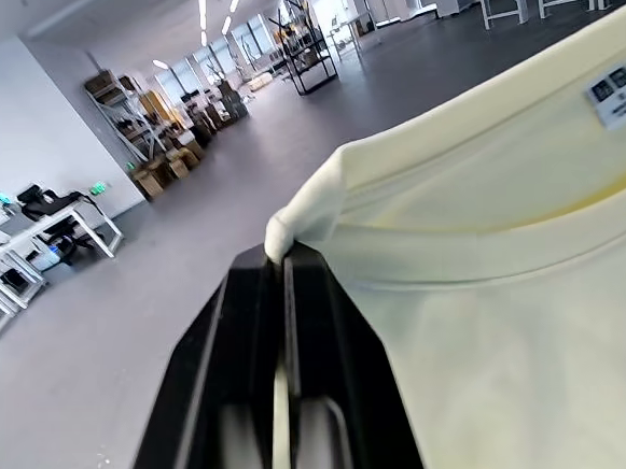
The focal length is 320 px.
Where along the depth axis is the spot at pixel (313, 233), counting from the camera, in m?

0.084 metres

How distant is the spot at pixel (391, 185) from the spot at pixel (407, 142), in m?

0.012 metres

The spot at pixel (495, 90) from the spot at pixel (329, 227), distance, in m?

0.063 metres

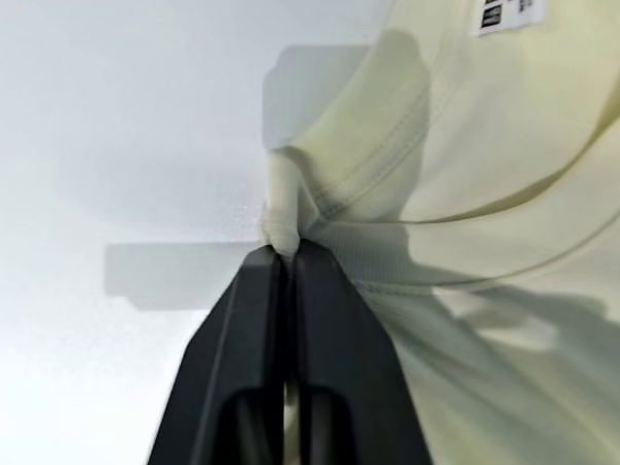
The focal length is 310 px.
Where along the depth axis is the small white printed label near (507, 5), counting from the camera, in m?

0.094 metres

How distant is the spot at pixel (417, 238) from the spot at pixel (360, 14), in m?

0.076 metres

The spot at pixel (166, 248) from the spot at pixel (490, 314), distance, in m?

0.102 metres

